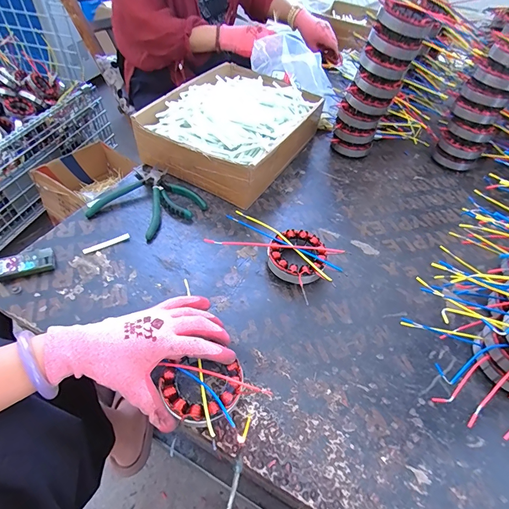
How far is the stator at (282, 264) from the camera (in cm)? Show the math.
Edges: (226, 216), (332, 282)
Actual size ≈ 18.9 cm
Size in pixels = sqrt((332 - 226)^2 + (282 - 216)^2) = 125 px
Focal length ≈ 340 px
Depth = focal length * actual size / size in pixels = 340 * 18.9 / 125 = 51.4 cm
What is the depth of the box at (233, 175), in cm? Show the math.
Edges: (145, 107), (282, 172)
Actual size ≈ 29.4 cm
Size in pixels = sqrt((282 - 145)^2 + (172 - 107)^2) = 152 px
Depth = focal length * actual size / size in pixels = 340 * 29.4 / 152 = 65.8 cm
